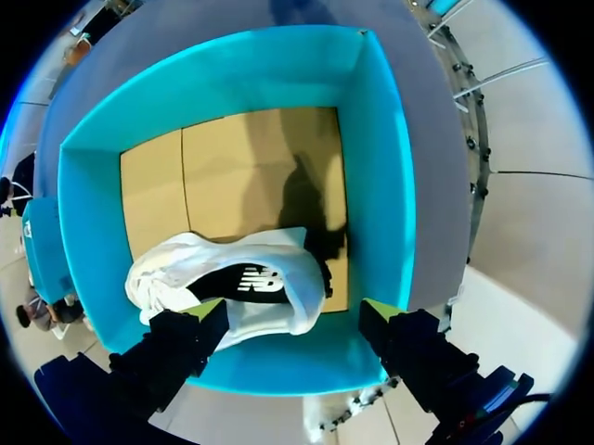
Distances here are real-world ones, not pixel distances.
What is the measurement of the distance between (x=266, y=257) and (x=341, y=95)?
0.192m

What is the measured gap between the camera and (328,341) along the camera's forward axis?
7.86 inches

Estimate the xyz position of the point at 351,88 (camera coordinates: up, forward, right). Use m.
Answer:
(0.133, 0.148, 0.054)

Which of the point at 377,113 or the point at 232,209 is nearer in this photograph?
the point at 377,113

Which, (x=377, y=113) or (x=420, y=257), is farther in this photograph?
(x=420, y=257)

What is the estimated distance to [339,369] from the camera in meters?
0.154

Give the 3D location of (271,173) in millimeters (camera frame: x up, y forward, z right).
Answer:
(64, 231, -29)

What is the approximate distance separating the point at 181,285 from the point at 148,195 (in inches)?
7.57

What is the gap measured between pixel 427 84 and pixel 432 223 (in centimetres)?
23.4

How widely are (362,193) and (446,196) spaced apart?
0.181 meters

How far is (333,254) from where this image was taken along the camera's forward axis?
0.812 feet

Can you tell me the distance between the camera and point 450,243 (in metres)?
0.249

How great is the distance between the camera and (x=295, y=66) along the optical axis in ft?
0.418

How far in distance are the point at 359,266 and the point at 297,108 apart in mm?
206

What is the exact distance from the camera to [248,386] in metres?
0.139

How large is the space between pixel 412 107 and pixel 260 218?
0.903 feet

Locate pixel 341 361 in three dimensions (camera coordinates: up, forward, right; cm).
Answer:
(-13.9, 16.5, 4.8)

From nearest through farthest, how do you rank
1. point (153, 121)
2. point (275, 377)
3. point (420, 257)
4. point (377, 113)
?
point (377, 113) < point (275, 377) < point (153, 121) < point (420, 257)

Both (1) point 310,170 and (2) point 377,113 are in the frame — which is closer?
(2) point 377,113

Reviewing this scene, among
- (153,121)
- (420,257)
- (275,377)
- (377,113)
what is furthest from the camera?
(420,257)

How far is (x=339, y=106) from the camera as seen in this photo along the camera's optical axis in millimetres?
203

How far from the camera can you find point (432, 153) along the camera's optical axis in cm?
22.4

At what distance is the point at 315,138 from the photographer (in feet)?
0.733
